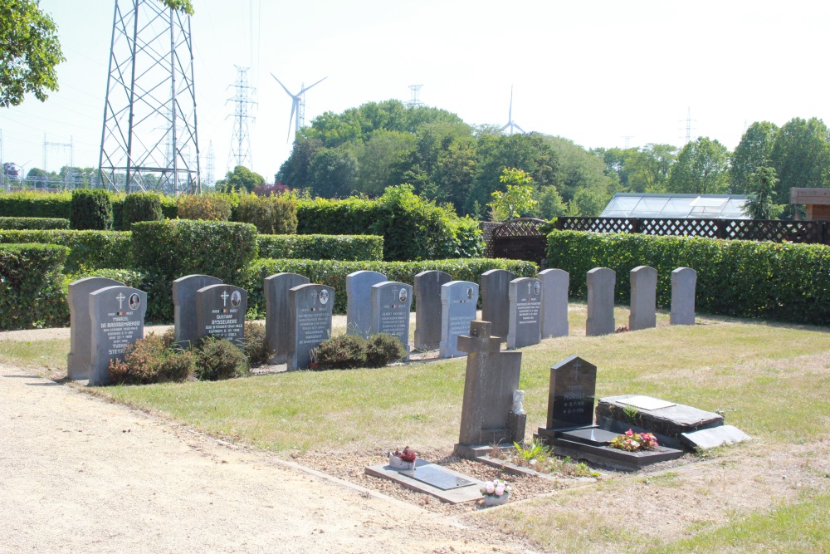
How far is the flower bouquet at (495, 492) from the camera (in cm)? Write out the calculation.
Edge pixels: (480, 491), (510, 491)
Real span ≈ 23.5 cm
Apparent span = 510 − 480 = 30 px
Focal length ≈ 770 px
Distance from the camera = focal length × real span / apparent span = 770 × 23.5 / 30 = 603.2 cm
